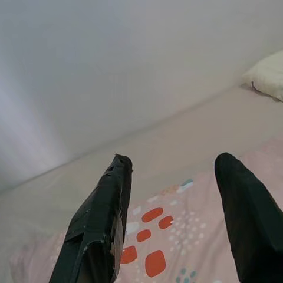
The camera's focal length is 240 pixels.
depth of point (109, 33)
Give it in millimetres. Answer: Approximately 809 millimetres.
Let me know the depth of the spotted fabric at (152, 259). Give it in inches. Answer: Approximately 13 inches.
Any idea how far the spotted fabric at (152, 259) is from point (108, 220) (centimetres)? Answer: Approximately 30 centimetres.
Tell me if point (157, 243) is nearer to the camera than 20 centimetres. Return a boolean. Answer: False
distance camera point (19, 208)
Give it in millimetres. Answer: Approximately 827 millimetres.
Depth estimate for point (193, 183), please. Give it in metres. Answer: Approximately 0.44 metres.
